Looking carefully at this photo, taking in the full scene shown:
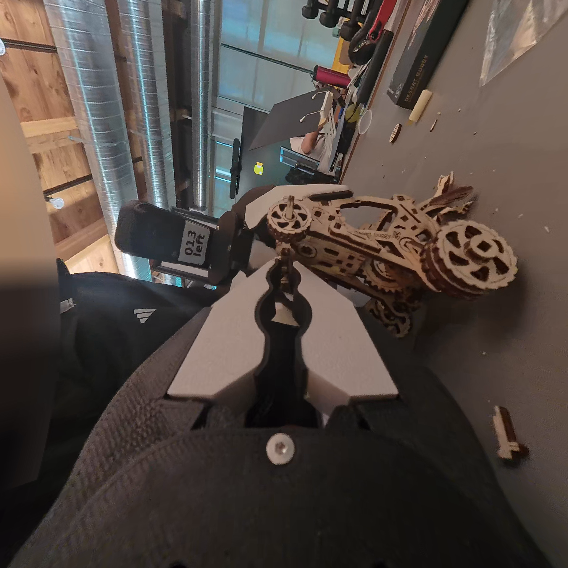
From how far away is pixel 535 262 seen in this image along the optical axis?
0.094 metres

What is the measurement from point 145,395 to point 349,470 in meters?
0.053

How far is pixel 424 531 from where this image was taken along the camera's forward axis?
4.0cm

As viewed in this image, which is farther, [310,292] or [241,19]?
[241,19]

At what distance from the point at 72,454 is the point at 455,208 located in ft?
1.111

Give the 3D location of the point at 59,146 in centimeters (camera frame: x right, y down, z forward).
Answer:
(-238.7, -146.5, 253.5)

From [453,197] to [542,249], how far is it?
0.052 meters

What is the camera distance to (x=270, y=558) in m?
0.037

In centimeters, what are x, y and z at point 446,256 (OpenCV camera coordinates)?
(6.4, -1.1, 9.4)

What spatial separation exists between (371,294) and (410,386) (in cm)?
7.5

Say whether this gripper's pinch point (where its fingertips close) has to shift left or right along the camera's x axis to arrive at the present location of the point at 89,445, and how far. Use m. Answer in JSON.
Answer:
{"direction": "left", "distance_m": 0.044}

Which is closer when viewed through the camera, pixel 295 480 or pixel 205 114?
pixel 295 480

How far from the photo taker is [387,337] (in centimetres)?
8.2

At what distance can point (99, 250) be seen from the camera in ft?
11.279

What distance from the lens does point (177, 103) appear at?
13.068 ft

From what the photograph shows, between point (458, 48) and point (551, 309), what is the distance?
0.257 metres

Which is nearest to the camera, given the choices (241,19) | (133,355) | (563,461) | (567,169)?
(563,461)

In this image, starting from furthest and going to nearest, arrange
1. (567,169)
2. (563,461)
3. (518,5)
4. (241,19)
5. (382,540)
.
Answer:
(241,19), (518,5), (567,169), (563,461), (382,540)

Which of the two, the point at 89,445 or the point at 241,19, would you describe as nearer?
the point at 89,445

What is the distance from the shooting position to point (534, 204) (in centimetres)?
10.2

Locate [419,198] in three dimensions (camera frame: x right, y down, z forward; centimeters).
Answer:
(11.4, -7.2, 20.2)

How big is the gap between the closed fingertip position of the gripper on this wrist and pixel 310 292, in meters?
0.054

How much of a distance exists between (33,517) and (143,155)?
3.996 m

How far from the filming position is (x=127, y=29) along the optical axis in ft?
7.984

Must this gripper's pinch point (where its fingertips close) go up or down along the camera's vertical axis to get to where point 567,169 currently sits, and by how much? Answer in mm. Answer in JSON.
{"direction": "up", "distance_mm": 29}

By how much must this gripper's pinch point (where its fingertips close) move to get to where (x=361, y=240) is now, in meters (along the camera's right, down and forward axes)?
(0.036, -0.006, -0.039)

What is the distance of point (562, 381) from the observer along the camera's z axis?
7.6 centimetres
